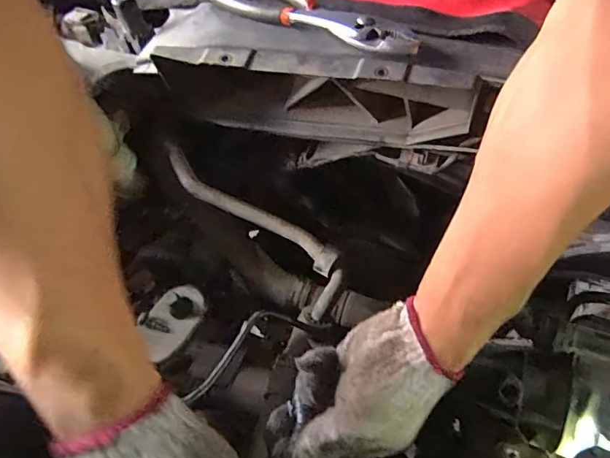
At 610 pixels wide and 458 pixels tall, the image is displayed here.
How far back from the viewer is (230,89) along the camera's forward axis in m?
0.44

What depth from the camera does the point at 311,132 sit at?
432 millimetres

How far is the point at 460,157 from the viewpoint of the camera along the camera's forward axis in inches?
15.75

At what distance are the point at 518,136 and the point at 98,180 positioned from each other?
0.744ft

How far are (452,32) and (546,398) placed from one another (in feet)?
0.94

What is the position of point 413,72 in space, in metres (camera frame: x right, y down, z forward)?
(0.081, -0.115, 0.330)

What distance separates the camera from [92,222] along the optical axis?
25.1 centimetres

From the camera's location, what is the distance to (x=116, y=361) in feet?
0.75

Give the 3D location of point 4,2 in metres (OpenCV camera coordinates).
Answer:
(-0.131, -0.101, 0.232)

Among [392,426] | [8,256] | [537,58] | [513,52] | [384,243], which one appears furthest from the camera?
[384,243]

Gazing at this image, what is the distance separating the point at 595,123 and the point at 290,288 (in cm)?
38.6

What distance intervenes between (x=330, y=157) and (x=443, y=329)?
0.22m

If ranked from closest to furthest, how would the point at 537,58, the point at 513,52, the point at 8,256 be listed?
the point at 8,256 < the point at 537,58 < the point at 513,52

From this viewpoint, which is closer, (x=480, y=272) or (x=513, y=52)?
(x=480, y=272)

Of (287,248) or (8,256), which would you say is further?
(287,248)

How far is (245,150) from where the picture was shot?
0.53 m

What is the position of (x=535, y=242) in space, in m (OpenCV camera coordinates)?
(0.129, 0.008, 0.240)

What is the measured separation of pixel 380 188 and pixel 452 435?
290mm

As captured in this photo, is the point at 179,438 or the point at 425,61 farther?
the point at 425,61

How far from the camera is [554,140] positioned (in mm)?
227

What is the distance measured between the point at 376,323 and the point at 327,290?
0.296ft

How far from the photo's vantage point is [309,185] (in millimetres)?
573

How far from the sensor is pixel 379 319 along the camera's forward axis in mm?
325
